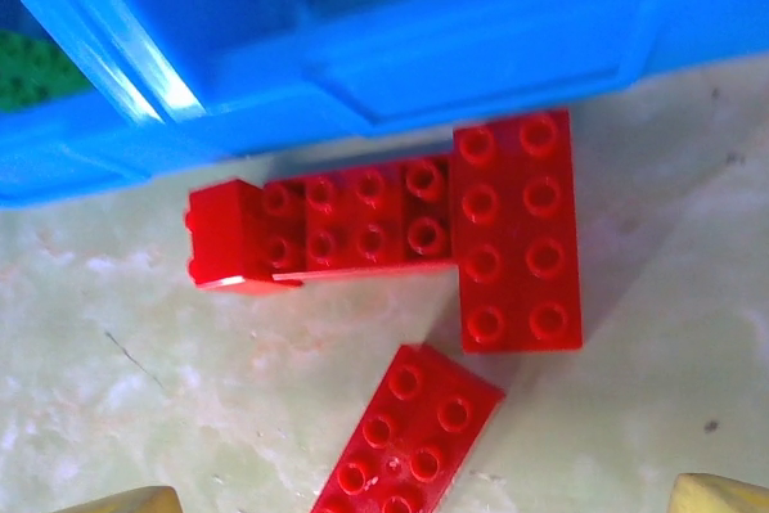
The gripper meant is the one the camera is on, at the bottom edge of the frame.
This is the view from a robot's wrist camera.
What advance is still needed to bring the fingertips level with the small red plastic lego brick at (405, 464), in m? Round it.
0.04 meters.

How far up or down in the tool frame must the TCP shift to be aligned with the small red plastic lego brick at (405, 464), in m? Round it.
Down by 0.03 meters.

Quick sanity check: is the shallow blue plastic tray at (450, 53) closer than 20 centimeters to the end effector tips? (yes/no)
Yes

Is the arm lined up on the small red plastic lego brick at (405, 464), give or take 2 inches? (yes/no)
Yes

